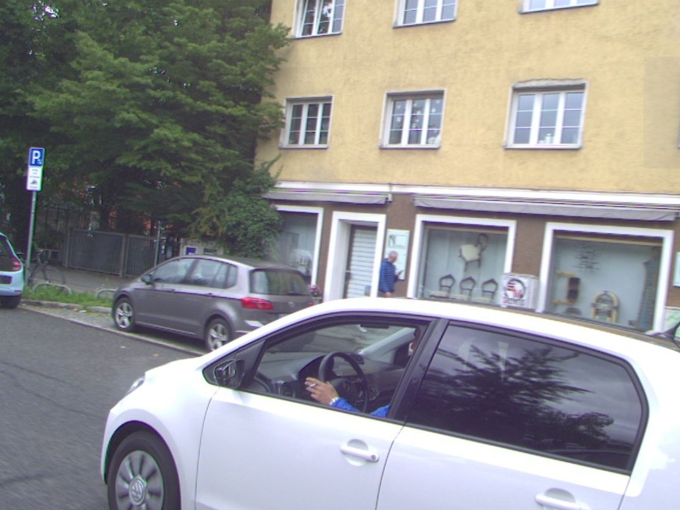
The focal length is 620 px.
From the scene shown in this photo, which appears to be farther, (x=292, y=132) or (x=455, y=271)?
(x=292, y=132)

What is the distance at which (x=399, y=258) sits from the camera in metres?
15.8

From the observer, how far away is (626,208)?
40.4ft

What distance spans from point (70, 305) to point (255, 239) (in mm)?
5327

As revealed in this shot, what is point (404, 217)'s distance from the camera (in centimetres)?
1586

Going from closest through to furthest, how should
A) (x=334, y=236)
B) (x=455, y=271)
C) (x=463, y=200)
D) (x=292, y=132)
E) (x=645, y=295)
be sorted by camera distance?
(x=645, y=295) → (x=463, y=200) → (x=455, y=271) → (x=334, y=236) → (x=292, y=132)

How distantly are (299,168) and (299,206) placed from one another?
1.08m

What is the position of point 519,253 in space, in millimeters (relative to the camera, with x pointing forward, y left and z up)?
(13859, -4115, 52)

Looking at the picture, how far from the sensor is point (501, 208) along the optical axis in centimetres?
1404

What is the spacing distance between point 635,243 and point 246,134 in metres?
11.3

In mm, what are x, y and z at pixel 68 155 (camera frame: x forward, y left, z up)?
(20776, 8369, 2948)

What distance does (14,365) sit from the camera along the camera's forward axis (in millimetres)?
7751

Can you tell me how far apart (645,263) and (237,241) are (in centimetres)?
1131

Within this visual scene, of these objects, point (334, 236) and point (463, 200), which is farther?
point (334, 236)

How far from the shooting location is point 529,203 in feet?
44.8

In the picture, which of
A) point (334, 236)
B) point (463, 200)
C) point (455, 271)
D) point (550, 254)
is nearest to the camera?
point (550, 254)

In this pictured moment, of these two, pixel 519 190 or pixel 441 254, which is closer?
pixel 519 190

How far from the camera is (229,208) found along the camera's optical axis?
18.2m

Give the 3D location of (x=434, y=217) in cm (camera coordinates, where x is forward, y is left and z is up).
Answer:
(1532, -237, 91)

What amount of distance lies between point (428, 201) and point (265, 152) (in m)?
6.00

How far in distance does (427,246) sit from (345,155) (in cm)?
342

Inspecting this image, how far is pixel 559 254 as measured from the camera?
13.9m

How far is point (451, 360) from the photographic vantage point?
12.3 feet
